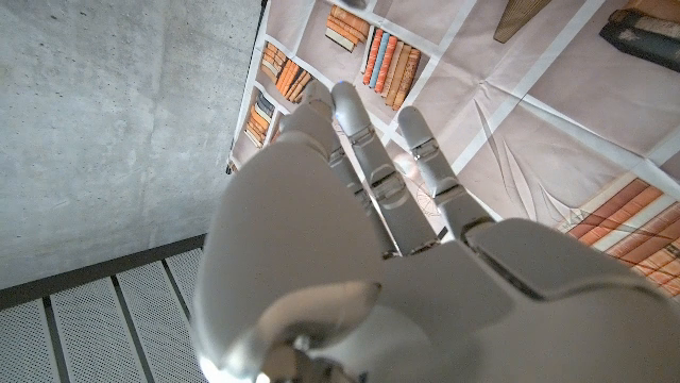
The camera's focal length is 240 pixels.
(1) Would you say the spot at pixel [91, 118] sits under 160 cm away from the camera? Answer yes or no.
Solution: Yes
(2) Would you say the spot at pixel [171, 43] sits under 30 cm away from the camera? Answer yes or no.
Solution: No
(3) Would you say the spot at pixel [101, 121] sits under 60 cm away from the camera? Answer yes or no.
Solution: No
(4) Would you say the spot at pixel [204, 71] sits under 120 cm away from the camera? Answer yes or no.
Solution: Yes
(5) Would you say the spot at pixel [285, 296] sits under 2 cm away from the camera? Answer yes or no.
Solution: No
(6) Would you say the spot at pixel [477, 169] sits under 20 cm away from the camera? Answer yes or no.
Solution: No
